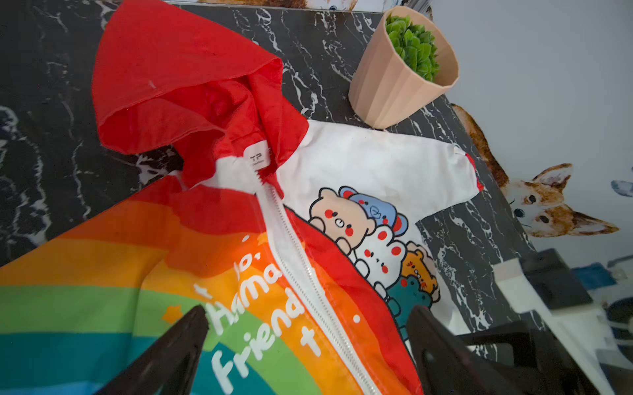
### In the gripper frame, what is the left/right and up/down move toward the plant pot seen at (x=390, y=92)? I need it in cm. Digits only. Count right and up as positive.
[11.4, 6.5]

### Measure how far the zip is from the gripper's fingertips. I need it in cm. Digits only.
17.2

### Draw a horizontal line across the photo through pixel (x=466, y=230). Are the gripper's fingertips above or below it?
below

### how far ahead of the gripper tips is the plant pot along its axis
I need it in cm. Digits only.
28.1

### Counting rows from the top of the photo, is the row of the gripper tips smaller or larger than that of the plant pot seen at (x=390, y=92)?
larger

